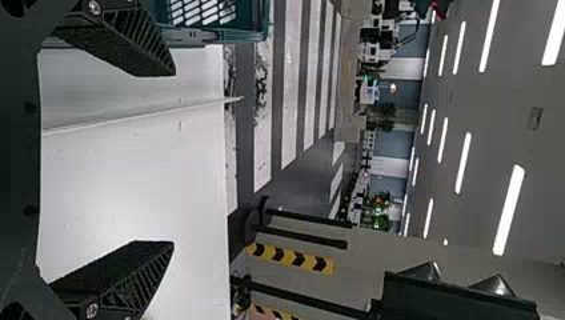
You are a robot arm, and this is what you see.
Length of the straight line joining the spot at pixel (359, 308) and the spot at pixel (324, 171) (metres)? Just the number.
3.76
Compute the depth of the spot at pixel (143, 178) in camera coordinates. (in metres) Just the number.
0.41
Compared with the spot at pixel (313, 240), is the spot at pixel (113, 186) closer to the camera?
yes
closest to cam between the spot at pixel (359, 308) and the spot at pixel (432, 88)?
spot at pixel (359, 308)
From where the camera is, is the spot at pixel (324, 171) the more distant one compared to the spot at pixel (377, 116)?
no
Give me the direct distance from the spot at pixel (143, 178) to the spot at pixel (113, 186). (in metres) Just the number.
0.05
